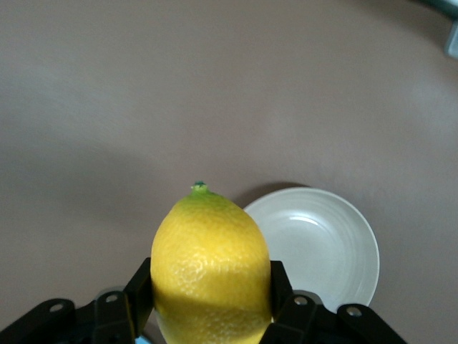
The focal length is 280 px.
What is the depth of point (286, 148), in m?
0.324
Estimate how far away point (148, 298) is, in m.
0.140
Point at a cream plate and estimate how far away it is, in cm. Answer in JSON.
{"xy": [323, 241], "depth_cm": 33.2}
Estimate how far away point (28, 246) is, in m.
0.307
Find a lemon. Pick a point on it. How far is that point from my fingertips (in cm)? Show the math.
Where the fingertips would meet: at (213, 280), depth: about 16.4 cm
Lemon: at (210, 263), depth: about 12.3 cm
Ahead = object depth - fingertip depth = 12.3 - 16.4 = -4.1 cm
Right of the fingertips: about 0.1 cm
Down from the fingertips: about -2.3 cm
Total distance = sqrt(ahead^2 + right^2 + down^2) = sqrt((-4.1)^2 + 0.1^2 + (-2.3)^2) = 4.7 cm
